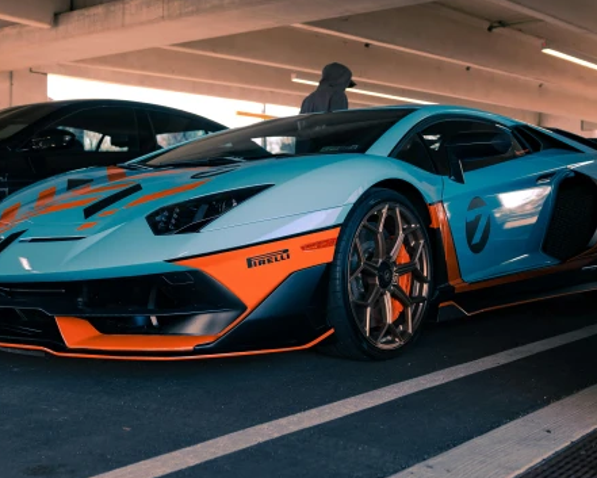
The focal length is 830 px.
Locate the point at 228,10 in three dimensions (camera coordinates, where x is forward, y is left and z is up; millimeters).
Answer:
(10366, 894, 2908)

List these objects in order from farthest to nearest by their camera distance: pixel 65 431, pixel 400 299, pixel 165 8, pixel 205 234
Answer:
pixel 165 8 > pixel 400 299 > pixel 205 234 > pixel 65 431

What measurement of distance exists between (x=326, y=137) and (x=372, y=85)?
17.6 metres

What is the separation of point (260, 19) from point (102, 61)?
23.5ft

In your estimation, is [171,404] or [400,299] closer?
[171,404]

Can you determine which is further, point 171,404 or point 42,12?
point 42,12

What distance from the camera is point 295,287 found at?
302 centimetres

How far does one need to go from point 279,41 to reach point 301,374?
13.1 m

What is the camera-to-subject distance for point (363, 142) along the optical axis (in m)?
3.67

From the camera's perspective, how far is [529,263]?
4153 millimetres

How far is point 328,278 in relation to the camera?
3.13 metres

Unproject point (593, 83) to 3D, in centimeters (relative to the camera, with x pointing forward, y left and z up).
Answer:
(2126, -754, 399)

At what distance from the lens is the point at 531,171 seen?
4.22m

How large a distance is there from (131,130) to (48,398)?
10.3 feet

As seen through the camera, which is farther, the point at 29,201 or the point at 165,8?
the point at 165,8

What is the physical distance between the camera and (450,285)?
3.68m

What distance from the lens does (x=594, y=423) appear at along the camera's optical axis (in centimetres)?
261

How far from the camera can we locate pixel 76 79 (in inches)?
788

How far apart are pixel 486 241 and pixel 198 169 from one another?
4.58 feet

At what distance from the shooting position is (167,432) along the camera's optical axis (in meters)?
2.42

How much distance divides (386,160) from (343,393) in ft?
3.38

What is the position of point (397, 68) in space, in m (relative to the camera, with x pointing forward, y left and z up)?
(18.03, -2.16, 3.74)

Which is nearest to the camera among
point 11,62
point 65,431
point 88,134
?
point 65,431
